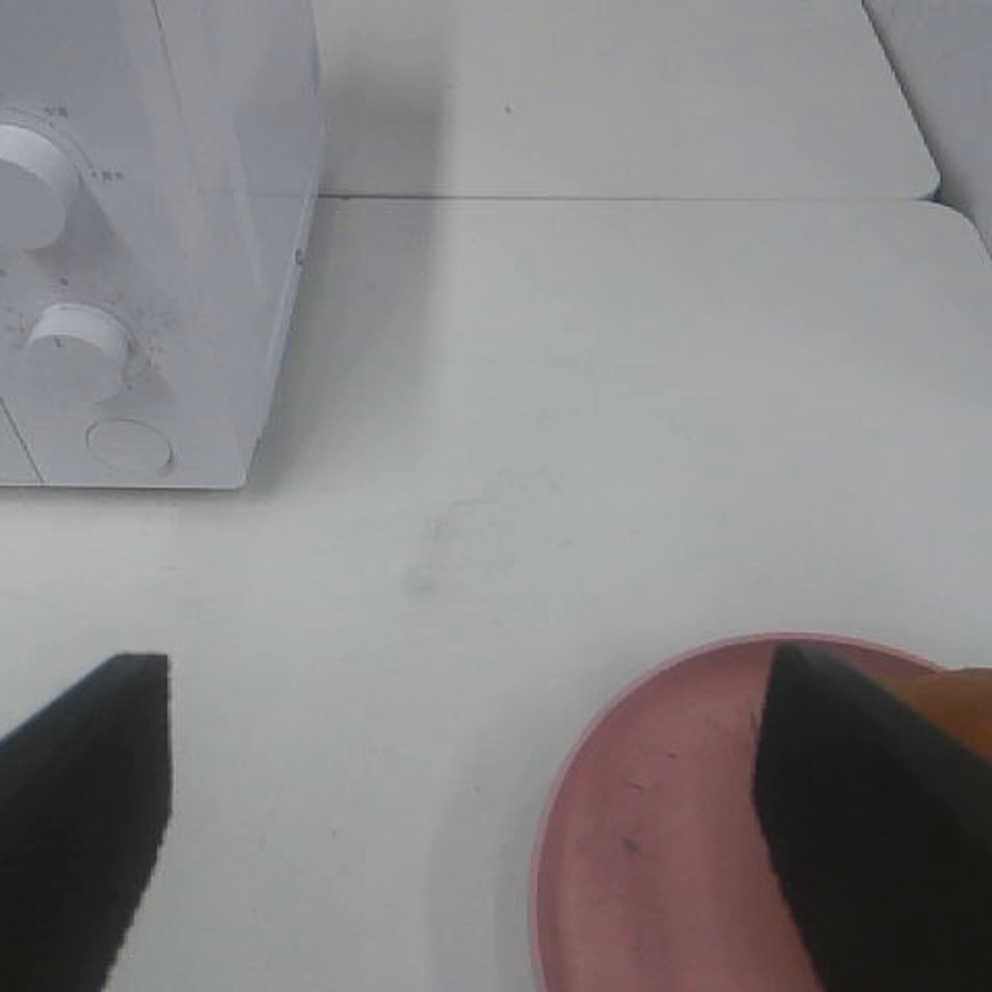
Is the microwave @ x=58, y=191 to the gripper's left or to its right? left
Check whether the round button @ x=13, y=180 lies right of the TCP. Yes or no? no
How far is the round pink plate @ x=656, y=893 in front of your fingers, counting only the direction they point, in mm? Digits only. 180
